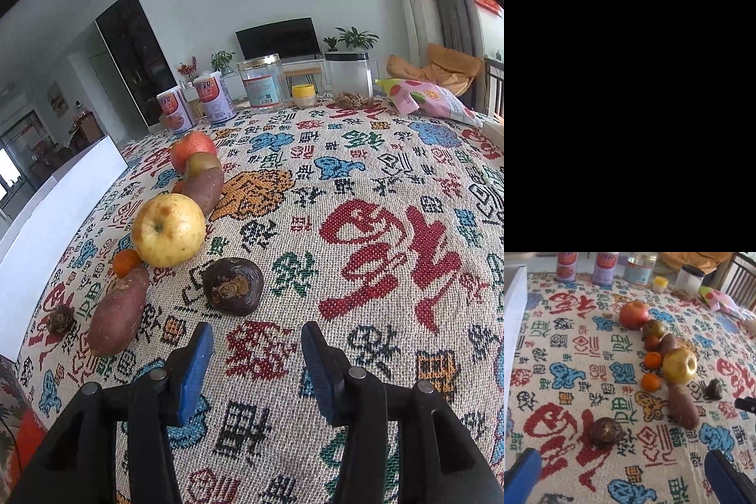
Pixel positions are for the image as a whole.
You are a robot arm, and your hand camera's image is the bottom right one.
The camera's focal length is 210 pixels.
width of the red apple @ (x=634, y=314): 6 cm
farther from camera (the yellow apple @ (x=680, y=366) vs the white box @ (x=508, y=371)): the yellow apple
depth at the red apple @ (x=634, y=314): 41 cm
